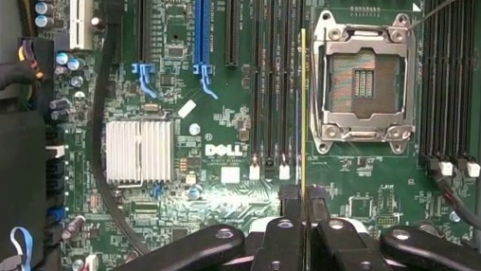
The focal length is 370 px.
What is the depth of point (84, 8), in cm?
24.8
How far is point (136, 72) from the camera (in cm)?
26.3
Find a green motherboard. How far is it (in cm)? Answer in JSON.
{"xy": [377, 183], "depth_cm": 27.7}
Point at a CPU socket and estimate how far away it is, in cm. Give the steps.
Pixel: (362, 63)
Opposite edges: (361, 141), (363, 25)
Apparent size = sqrt((363 - 361)**2 + (141 - 25)**2) = 116 px
Real size ~ 8.3 cm
Depth = focal length * real size / apparent size = 370 * 8.3 / 116 = 26.5 cm
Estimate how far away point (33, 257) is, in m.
0.229
